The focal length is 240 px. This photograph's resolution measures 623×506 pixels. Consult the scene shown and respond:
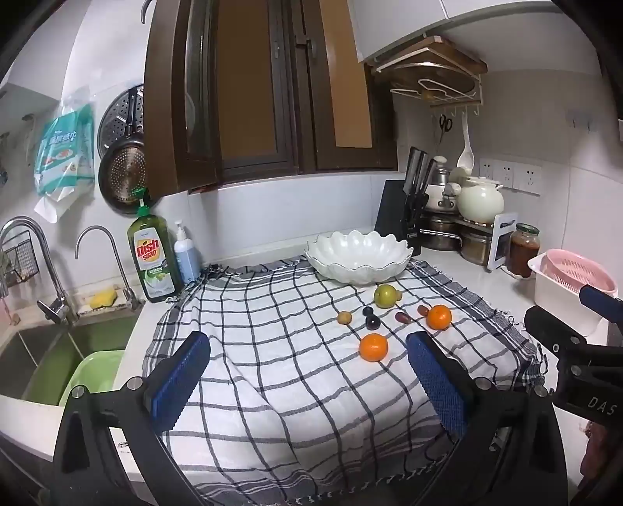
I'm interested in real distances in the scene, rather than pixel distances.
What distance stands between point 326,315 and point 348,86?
0.81 meters

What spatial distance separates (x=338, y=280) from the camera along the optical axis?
551mm

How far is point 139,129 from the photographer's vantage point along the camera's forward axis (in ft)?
1.46

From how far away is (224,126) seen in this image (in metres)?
0.68

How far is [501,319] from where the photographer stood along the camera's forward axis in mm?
360

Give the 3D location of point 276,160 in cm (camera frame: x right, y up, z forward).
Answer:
(-11.4, 36.6, 78.4)

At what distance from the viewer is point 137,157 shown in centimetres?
45.4

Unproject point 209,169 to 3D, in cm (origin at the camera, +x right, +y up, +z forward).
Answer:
(-24.7, 23.7, 52.7)

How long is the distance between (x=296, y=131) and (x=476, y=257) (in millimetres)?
714

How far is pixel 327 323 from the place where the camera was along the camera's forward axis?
43.7cm

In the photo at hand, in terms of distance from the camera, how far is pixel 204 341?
0.10 meters

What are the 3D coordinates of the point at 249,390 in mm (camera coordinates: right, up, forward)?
(-82, -174, 292)

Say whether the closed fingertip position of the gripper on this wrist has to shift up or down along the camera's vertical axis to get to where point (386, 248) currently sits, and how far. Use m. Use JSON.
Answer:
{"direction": "up", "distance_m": 0.083}

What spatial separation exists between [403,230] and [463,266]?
0.22 meters

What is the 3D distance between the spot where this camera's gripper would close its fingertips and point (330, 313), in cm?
34.3

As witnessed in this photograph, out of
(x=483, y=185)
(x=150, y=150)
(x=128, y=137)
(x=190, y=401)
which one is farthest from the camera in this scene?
(x=483, y=185)

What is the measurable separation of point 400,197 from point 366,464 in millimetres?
649

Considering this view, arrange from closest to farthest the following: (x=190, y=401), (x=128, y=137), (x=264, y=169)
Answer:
(x=190, y=401)
(x=128, y=137)
(x=264, y=169)

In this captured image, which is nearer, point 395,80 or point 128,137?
point 128,137

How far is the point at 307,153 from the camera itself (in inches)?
28.92

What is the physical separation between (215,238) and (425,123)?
86.4cm

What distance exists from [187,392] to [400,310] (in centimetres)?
44.2

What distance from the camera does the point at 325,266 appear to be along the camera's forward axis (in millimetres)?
537

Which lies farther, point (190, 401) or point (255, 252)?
point (255, 252)

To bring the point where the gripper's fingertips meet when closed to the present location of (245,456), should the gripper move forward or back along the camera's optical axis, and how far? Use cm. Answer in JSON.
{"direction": "forward", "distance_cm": 7.1}

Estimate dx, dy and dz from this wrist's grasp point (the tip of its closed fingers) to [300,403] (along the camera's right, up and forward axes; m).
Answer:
(-0.010, -0.147, 0.145)

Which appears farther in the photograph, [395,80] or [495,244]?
[395,80]
